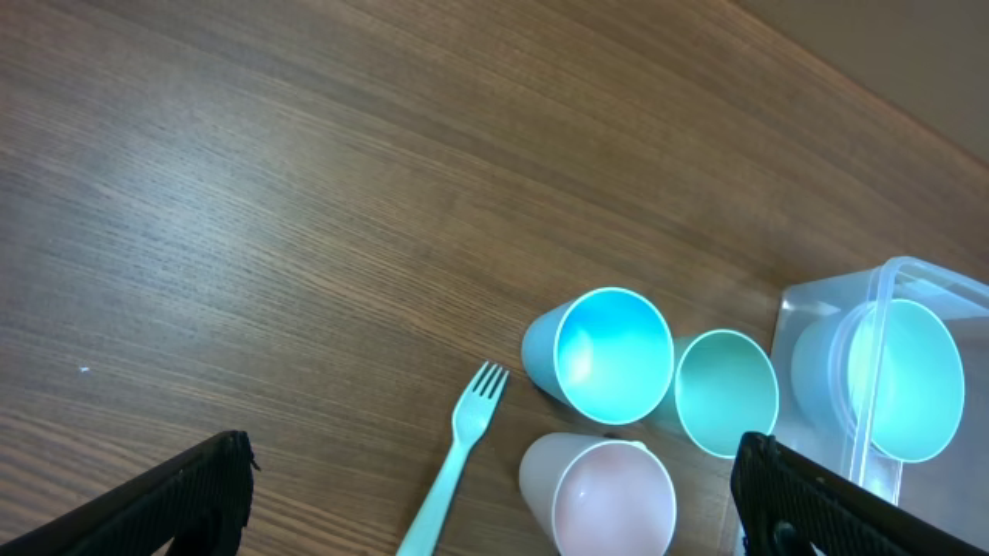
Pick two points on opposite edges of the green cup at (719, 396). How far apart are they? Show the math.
Actual size ~ 7.4 cm
Opposite edges: (702, 448), (741, 334)
Size in the image = sqrt((741 - 702)**2 + (448 - 334)**2) = 120 px
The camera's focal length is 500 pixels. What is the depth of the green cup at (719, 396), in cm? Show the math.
Distance from the camera = focal length * actual size / size in the image = 500 * 7.4 / 120 = 30.8 cm
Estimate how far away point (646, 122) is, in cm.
40.7
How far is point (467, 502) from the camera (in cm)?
33.0
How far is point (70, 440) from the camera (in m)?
0.273
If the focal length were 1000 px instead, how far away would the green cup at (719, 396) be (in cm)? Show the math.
Distance from the camera = focal length * actual size / size in the image = 1000 * 7.4 / 120 = 61.7 cm
